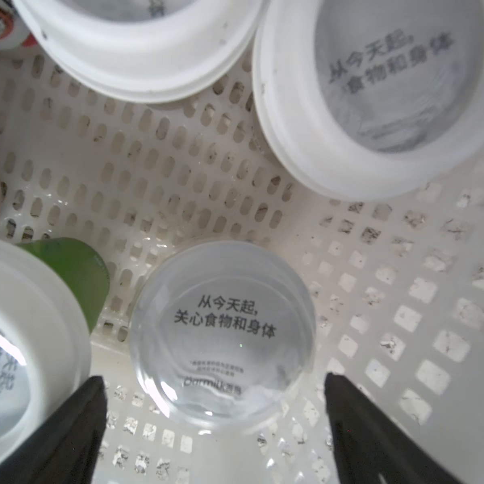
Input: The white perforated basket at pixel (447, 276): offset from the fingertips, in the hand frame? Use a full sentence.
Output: Relative to the gripper's fingertips, the white perforated basket is positioned 2.8 in to the right, 1.7 in up and 0.3 in forward.
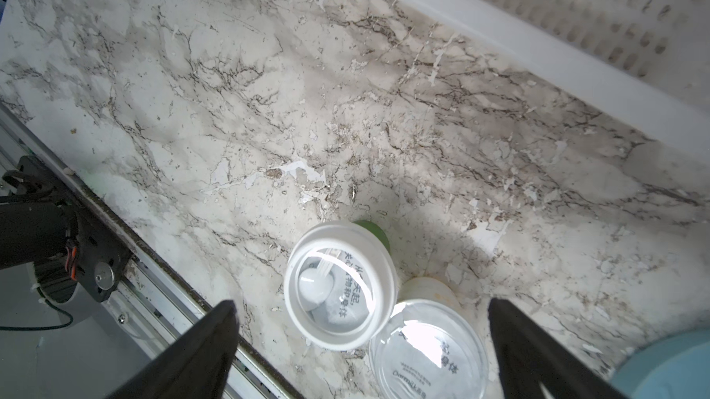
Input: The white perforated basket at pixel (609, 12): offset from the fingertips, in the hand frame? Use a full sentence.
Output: Relative to the gripper's fingertips, the white perforated basket is positioned 6.6 in to the right, 3.8 in up and 5.5 in forward.
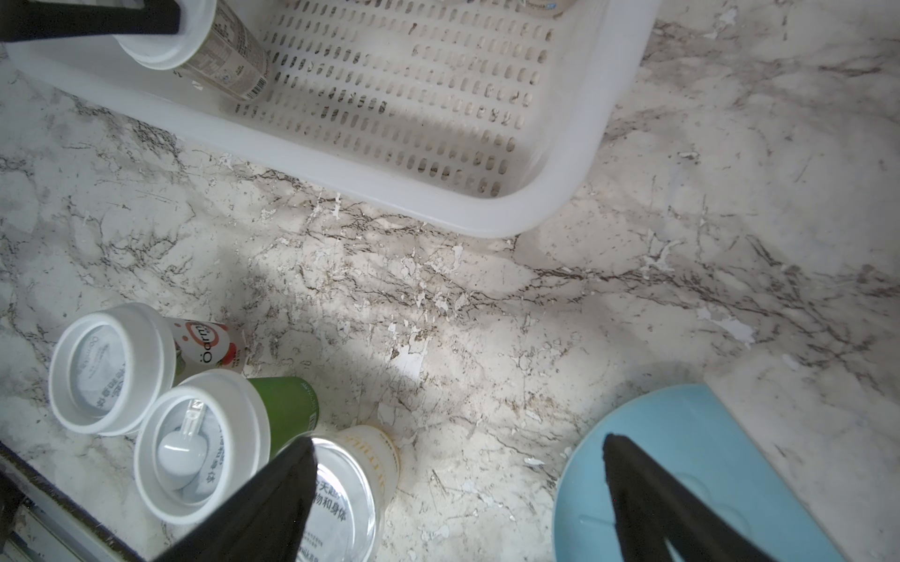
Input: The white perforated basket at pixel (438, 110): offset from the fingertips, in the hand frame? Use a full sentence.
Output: Relative to the gripper's fingertips, the white perforated basket is positioned 0.5 in to the left, 3.5 in up and 7.9 in forward.
